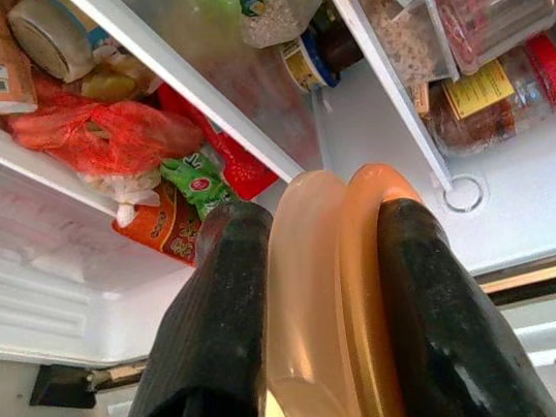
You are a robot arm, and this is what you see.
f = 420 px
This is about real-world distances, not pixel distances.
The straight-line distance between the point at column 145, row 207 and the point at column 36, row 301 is thirteen inches.
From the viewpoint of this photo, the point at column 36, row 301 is twenty-seven inches away.
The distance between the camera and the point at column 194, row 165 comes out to twenty inches.
